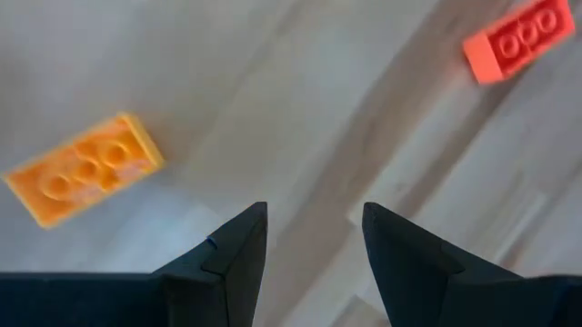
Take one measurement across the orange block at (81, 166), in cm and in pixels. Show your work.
Actual size: about 3.2 cm
Edge pixels: (69, 143), (100, 200)
Size in pixels = sqrt((100 - 69)^2 + (200 - 143)^2) = 65 px
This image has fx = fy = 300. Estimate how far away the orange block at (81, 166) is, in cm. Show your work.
Depth = focal length * actual size / size in pixels = 300 * 3.2 / 65 = 14.8 cm
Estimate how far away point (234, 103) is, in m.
0.178
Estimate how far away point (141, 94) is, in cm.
16.7
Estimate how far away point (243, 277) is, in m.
0.069
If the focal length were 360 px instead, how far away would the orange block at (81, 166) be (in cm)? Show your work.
Depth = focal length * actual size / size in pixels = 360 * 3.2 / 65 = 17.7 cm
